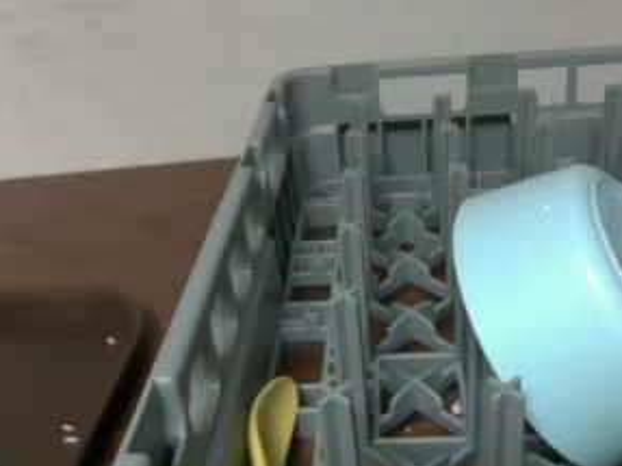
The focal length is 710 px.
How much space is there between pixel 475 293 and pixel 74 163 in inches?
18.62

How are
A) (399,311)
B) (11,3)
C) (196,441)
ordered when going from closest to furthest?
(196,441), (399,311), (11,3)

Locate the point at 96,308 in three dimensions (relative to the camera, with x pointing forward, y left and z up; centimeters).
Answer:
(42.8, 12.9, -4.6)

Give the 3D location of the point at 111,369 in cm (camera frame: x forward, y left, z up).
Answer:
(38.4, 10.7, -7.4)

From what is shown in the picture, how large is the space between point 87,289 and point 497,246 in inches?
11.11

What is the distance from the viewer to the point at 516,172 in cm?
48.9

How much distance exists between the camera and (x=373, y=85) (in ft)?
1.64

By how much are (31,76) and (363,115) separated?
28.2 cm

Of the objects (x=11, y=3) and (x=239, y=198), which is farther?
(x=11, y=3)

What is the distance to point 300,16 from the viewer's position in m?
0.56

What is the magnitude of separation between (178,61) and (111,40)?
5.5 cm

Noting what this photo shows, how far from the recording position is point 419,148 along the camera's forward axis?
0.51 meters

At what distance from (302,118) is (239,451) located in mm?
282

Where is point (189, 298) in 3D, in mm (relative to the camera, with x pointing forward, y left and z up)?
(259, 44, -24)

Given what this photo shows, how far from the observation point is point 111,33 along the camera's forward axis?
570mm

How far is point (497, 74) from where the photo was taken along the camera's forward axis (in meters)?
0.48

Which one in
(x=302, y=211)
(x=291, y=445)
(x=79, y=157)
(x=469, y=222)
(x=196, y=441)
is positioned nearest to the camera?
(x=196, y=441)

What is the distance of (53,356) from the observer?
39.8 centimetres

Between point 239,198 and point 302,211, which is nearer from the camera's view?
point 239,198

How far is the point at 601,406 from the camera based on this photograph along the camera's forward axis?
22.4 centimetres

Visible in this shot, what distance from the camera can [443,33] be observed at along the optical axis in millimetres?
570

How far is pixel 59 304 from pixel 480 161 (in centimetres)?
30.3

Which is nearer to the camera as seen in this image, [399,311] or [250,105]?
[399,311]
